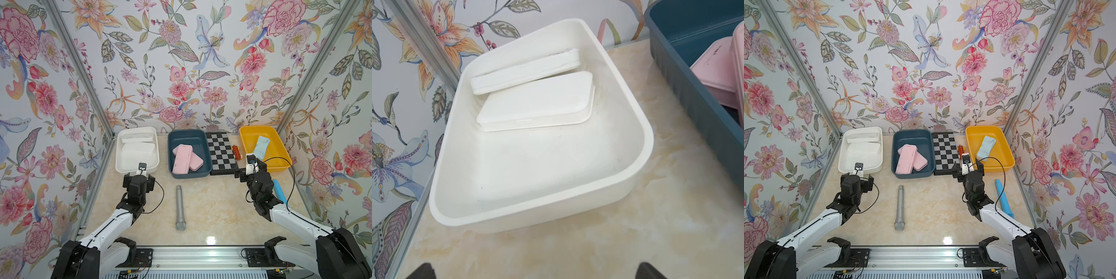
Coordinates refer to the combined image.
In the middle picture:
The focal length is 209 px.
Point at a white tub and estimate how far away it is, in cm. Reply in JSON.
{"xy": [531, 175], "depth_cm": 29.4}
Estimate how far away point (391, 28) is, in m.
0.41
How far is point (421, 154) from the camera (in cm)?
44.2
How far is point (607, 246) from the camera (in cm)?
21.4
